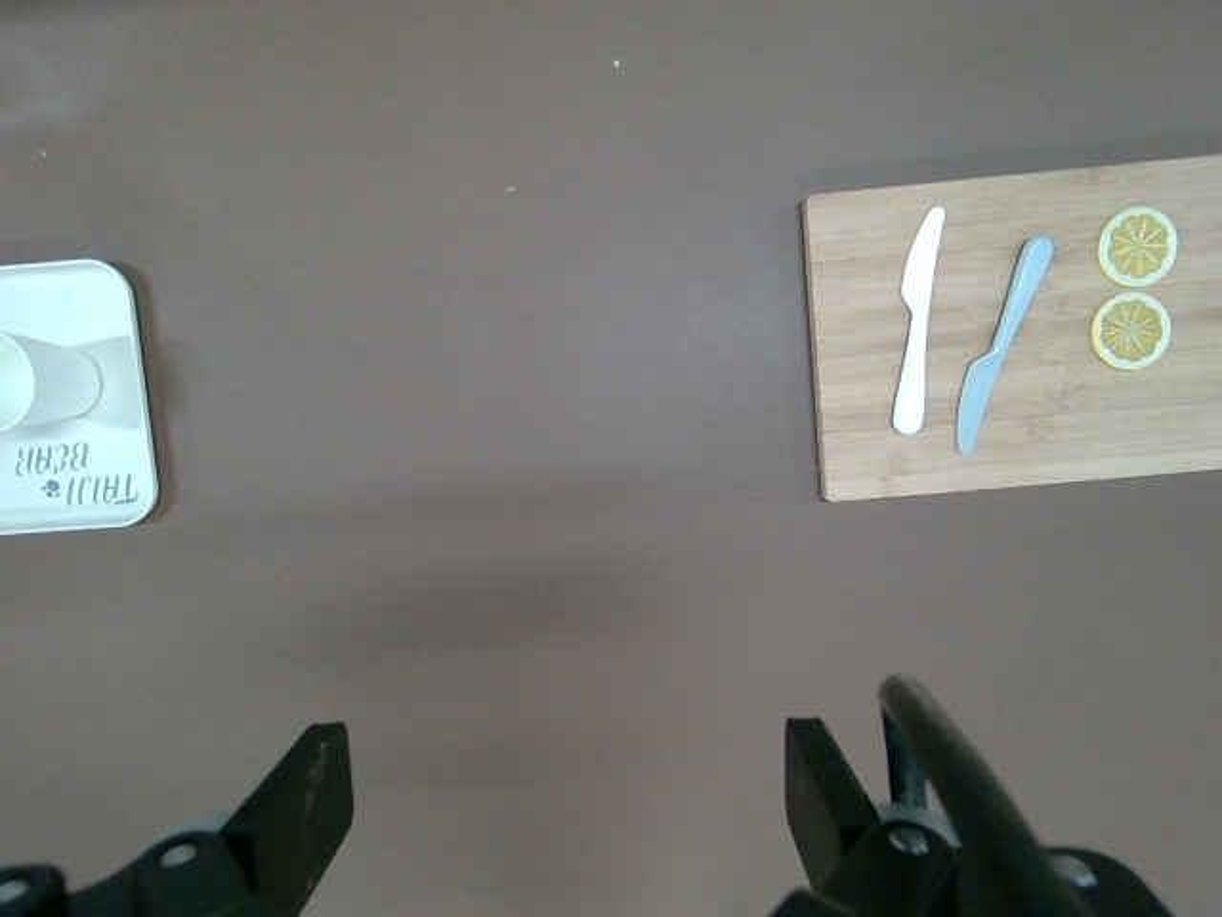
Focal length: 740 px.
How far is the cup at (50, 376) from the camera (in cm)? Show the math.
Real size ≈ 5.9 cm
Endpoints: (50, 344), (50, 421)
Size in pixels = 421 - 344 = 77 px
Depth = focal length · real size / size in pixels = 740 · 5.9 / 77 = 56.7 cm
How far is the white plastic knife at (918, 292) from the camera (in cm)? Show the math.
Real size ≈ 16.8 cm
Endpoints: (903, 434), (927, 214)
Size in pixels = √((927 - 903)² + (434 - 214)²) = 221 px
Depth = focal length · real size / size in pixels = 740 · 16.8 / 221 = 56.3 cm
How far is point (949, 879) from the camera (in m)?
0.10
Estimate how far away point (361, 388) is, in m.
0.60
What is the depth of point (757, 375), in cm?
59.1
